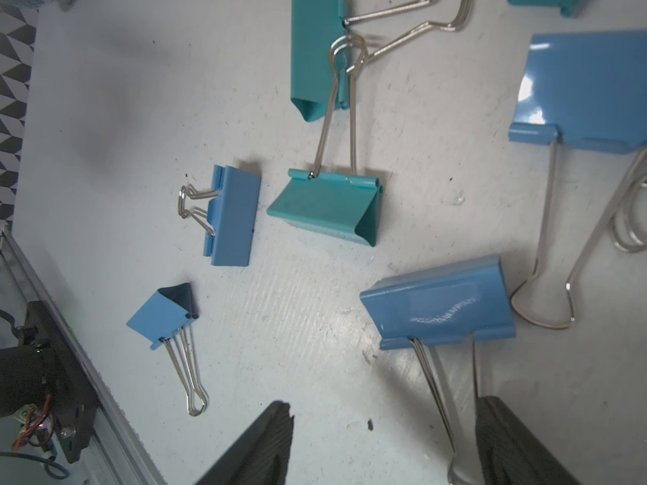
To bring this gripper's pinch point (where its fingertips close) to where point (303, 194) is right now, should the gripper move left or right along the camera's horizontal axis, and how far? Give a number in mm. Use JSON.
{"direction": "left", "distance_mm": 27}

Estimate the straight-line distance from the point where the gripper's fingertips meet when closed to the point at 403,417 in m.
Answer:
0.021

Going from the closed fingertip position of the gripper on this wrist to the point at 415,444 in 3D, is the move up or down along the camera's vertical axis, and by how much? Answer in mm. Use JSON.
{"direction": "down", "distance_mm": 20}

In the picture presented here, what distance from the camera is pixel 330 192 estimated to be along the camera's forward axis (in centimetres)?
11.6

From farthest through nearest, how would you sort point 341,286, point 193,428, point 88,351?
point 88,351, point 193,428, point 341,286

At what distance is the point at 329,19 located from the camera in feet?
0.382

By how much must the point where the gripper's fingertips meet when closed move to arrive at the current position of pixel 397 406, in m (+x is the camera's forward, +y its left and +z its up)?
(0.014, -0.011, -0.008)

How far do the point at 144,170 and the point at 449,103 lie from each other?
230mm

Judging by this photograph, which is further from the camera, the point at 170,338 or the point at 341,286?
the point at 170,338

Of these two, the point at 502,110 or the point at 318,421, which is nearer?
the point at 502,110

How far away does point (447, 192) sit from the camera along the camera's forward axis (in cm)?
9.5

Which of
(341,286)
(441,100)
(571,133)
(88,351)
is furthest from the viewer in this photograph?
(88,351)

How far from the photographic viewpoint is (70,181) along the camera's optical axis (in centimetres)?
32.5

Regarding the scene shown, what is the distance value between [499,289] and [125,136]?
0.297m

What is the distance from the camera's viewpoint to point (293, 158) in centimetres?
14.2

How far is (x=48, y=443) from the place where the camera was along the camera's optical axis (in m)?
0.313

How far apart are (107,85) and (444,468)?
0.365 meters

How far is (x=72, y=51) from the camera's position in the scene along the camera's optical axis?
333 mm

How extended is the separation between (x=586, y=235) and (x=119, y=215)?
0.311m

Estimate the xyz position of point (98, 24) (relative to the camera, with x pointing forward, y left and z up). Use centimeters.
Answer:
(29.4, 20.5, 18.8)

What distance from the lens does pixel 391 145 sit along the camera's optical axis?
10.9 centimetres

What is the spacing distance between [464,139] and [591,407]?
0.089m

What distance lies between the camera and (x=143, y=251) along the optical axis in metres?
0.232

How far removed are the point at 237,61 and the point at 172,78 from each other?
0.235ft

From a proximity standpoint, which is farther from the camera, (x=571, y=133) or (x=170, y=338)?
(x=170, y=338)

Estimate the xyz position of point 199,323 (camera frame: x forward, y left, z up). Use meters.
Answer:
(0.187, 0.077, -0.050)

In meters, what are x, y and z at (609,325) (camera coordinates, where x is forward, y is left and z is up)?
(0.066, -0.083, -0.022)
